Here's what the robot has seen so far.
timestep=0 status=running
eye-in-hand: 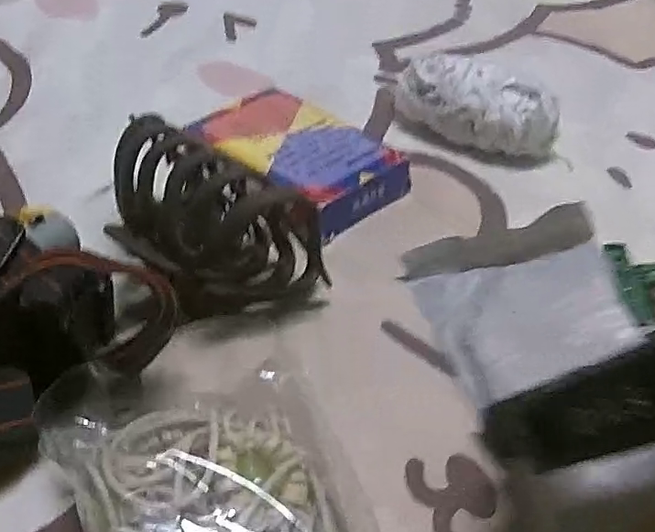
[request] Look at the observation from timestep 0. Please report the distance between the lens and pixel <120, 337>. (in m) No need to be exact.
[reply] 0.24 m
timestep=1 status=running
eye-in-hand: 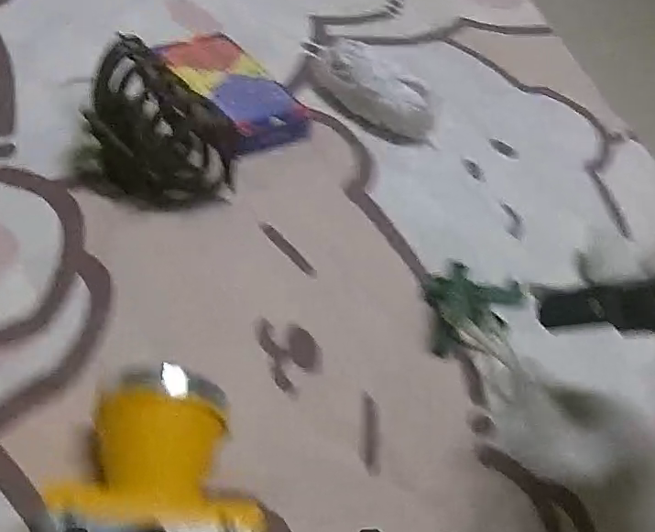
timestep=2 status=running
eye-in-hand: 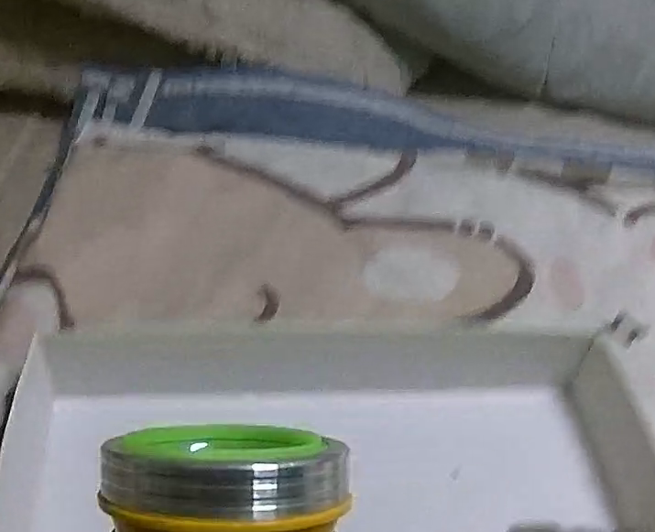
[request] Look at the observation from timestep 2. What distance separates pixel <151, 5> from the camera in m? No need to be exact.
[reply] 0.54 m
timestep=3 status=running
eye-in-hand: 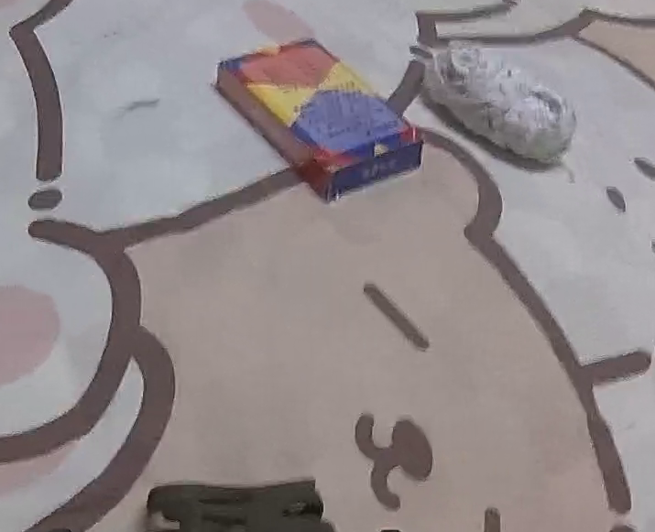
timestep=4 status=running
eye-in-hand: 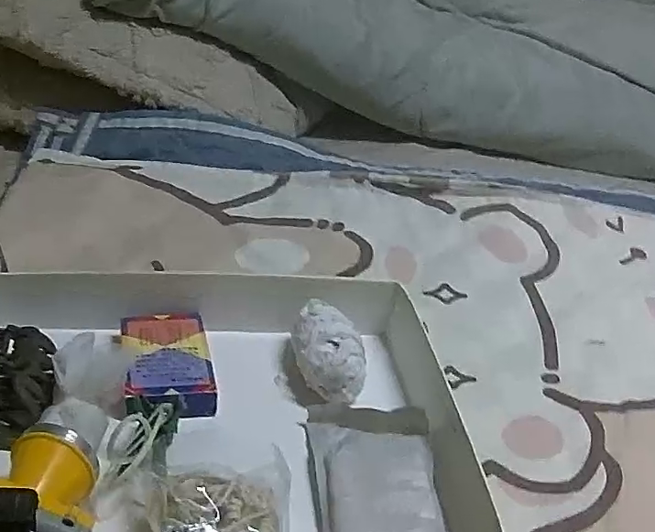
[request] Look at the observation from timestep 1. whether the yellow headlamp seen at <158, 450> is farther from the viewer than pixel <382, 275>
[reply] no
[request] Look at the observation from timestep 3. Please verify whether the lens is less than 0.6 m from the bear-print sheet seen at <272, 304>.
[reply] yes
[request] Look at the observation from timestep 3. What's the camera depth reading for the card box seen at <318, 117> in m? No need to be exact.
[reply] 0.31 m
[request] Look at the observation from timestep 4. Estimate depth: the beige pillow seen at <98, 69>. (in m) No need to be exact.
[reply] 0.70 m
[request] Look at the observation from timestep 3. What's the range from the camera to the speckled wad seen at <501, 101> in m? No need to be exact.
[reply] 0.33 m
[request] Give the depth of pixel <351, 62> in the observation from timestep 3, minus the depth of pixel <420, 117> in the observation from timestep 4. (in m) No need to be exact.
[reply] -0.47 m
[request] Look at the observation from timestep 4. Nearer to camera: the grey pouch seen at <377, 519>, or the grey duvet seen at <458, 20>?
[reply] the grey pouch
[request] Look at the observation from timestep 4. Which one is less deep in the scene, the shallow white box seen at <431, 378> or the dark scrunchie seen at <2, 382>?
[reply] the dark scrunchie
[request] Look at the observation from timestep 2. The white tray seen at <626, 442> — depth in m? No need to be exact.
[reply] 0.34 m
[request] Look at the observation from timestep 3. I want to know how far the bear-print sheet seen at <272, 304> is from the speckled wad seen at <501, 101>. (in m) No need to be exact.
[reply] 0.16 m
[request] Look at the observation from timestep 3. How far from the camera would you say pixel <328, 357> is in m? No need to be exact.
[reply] 0.26 m
